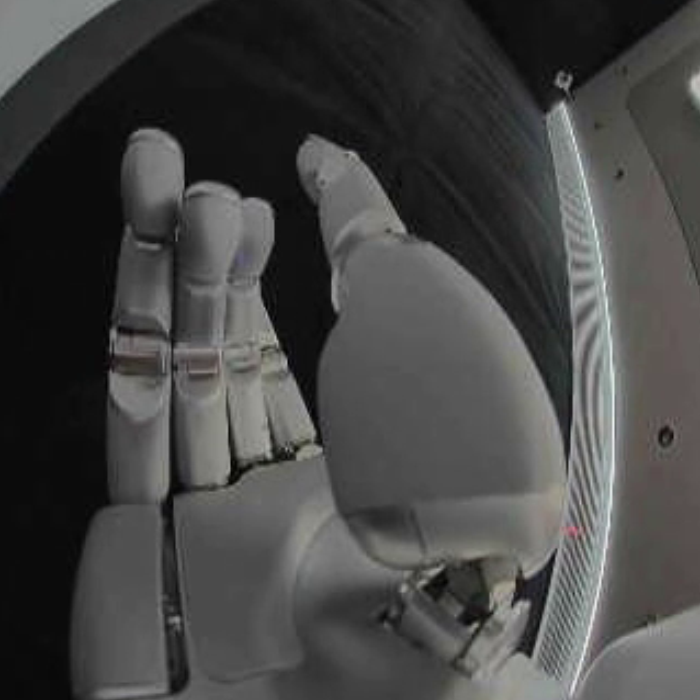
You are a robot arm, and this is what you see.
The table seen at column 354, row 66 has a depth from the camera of 88.5 cm.
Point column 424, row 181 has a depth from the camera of 103.2 cm.
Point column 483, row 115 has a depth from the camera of 142.4 cm.
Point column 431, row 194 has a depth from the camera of 104.8 cm.
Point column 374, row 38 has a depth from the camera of 96.7 cm.
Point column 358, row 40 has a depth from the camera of 91.5 cm.
